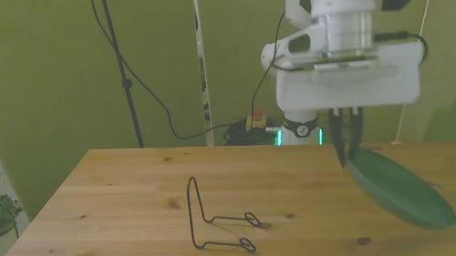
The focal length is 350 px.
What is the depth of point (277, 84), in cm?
52.0
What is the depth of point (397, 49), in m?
0.466
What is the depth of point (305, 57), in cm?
48.6
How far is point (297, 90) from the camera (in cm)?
51.9
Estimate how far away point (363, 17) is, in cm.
44.8
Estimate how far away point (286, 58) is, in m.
0.494
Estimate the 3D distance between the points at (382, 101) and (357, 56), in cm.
7.1
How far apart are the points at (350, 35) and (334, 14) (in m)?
0.033
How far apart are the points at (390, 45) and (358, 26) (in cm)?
6.1
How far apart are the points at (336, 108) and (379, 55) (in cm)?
9.4
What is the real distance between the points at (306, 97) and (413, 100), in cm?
14.5
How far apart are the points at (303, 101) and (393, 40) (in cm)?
14.3
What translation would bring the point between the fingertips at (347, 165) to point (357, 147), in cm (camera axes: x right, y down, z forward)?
0.7, -2.7, -2.5
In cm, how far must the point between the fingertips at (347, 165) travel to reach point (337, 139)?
4.9
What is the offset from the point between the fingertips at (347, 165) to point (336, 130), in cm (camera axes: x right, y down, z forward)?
-2.5, -5.2, -2.6
